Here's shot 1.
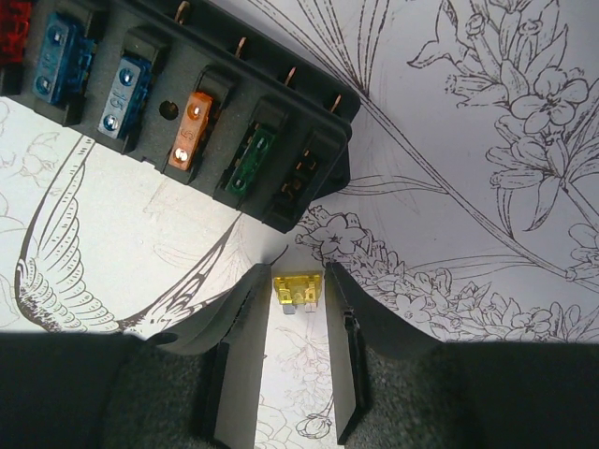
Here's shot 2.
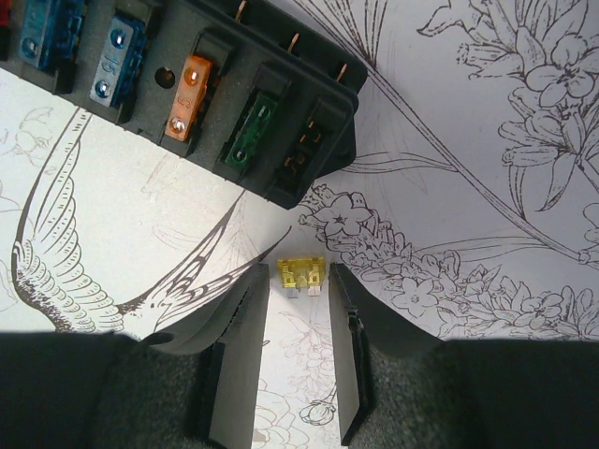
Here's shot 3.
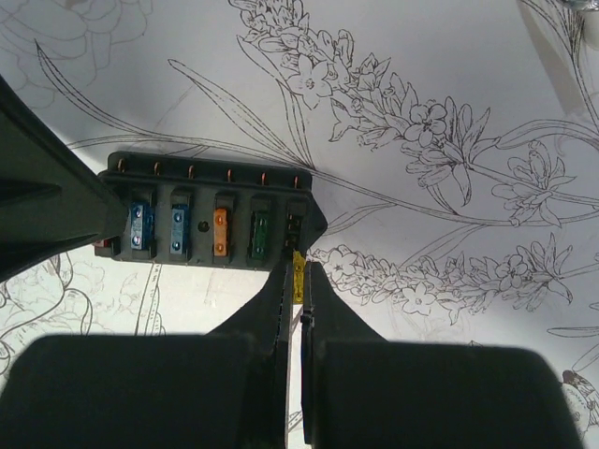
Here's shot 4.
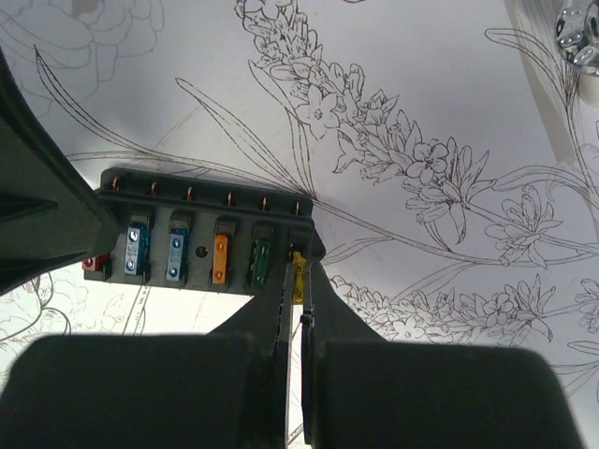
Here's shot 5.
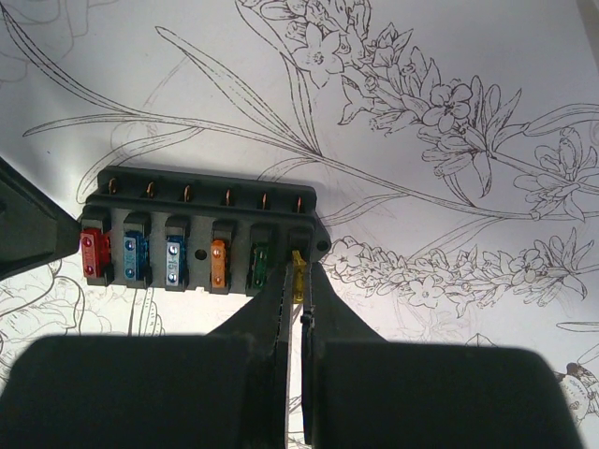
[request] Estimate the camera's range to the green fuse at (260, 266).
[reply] 0.16 m
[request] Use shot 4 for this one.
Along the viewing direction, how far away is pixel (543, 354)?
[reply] 0.23 m
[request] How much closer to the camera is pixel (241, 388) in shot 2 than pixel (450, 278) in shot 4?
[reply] 0.12 m
